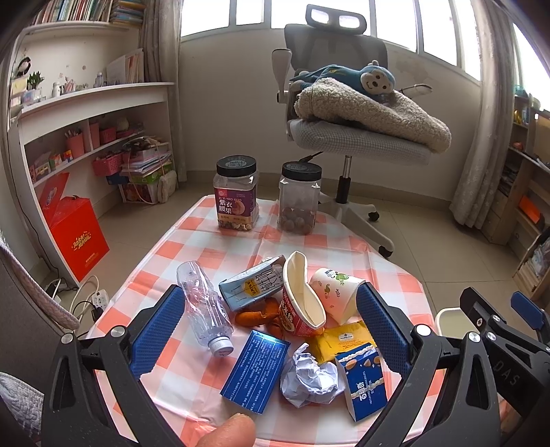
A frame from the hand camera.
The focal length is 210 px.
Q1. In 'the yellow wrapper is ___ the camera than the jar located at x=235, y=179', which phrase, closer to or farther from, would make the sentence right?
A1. closer to

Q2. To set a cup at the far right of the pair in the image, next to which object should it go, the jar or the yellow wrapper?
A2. the yellow wrapper

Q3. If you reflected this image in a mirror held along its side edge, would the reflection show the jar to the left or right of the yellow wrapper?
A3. right

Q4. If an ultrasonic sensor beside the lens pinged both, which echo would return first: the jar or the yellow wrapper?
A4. the yellow wrapper

